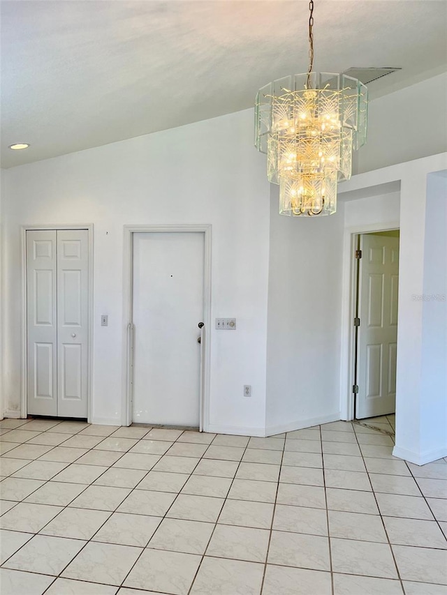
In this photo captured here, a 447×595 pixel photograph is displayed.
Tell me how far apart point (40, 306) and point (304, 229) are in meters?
2.83

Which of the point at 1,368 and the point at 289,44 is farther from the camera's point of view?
the point at 1,368

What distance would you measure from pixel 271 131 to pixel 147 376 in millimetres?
2745

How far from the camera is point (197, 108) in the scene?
3588mm

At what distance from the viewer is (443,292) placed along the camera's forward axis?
3.43 metres

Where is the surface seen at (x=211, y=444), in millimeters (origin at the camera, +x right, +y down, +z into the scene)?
(-109, 1309, 3729)

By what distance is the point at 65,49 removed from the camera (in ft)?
7.54

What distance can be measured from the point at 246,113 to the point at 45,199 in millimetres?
2196

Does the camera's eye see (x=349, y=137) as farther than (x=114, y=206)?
No

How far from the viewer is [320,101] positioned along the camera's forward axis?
7.26 feet

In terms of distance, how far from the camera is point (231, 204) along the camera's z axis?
395 centimetres

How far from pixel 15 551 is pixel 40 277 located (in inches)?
110

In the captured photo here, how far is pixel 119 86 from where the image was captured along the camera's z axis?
2883mm

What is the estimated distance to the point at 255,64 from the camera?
2.89 meters

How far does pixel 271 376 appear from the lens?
3941mm

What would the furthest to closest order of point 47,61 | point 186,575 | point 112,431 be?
point 112,431
point 47,61
point 186,575

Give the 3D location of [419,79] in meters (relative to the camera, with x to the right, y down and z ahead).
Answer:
(1.63, -1.81, 3.48)

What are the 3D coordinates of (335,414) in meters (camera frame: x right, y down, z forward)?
(1.19, 1.24, 4.45)

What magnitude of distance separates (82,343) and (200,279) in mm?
1393

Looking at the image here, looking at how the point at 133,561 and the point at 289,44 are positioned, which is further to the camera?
the point at 289,44

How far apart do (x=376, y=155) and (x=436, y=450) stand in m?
2.65

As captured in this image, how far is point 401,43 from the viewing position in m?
2.84

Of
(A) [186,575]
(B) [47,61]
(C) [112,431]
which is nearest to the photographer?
(A) [186,575]
